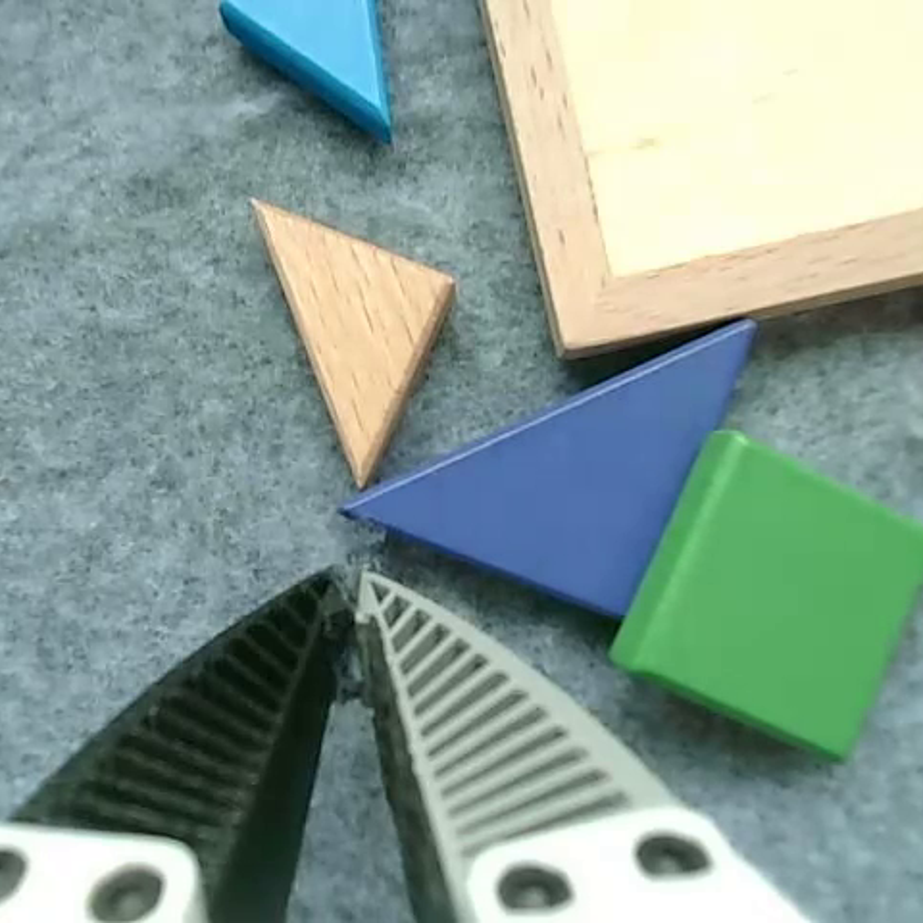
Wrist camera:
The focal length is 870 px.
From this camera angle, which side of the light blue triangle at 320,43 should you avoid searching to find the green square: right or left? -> left
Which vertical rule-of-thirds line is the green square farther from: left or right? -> left
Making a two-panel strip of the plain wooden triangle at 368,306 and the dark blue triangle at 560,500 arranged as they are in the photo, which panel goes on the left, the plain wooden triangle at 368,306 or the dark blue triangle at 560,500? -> the plain wooden triangle
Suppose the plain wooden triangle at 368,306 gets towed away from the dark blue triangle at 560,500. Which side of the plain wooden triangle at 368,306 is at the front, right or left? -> left
